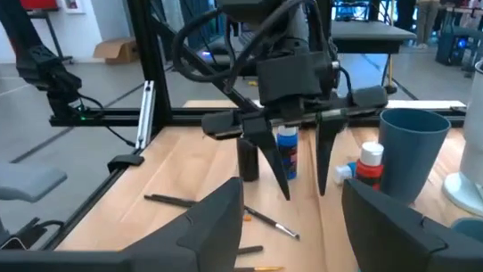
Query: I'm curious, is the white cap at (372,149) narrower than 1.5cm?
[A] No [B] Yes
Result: A
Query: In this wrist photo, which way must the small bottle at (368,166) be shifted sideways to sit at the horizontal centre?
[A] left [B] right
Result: A
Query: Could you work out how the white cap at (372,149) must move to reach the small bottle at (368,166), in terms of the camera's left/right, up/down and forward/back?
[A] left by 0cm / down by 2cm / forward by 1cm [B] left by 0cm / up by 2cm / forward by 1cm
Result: A
